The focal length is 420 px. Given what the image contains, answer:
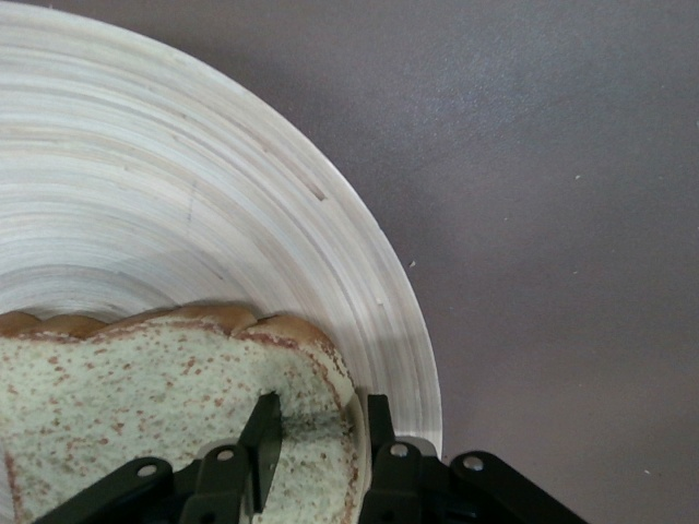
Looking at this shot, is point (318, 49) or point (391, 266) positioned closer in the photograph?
point (391, 266)

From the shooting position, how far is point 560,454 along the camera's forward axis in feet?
0.707

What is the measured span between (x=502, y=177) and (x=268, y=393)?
134 mm

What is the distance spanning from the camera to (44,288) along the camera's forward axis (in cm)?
17.0

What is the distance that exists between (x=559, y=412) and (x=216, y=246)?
183mm

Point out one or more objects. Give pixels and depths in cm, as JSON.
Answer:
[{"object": "plate", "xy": [164, 197], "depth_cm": 15.2}, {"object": "bread", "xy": [131, 404], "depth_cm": 16.1}]

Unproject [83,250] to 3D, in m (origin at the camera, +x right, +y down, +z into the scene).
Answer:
(-0.105, -0.005, 0.164)

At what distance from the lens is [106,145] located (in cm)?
14.4

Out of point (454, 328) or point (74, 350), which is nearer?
point (74, 350)

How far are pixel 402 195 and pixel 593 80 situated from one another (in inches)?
3.83

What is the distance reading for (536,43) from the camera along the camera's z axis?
0.178 meters

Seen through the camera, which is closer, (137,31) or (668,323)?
(137,31)

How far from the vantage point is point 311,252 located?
151 mm

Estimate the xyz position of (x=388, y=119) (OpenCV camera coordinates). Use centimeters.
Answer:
(1.5, -6.2, 18.0)

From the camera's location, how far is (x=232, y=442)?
5.12 inches

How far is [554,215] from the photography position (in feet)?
0.630

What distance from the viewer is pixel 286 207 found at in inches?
5.77

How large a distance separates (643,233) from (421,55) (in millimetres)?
132
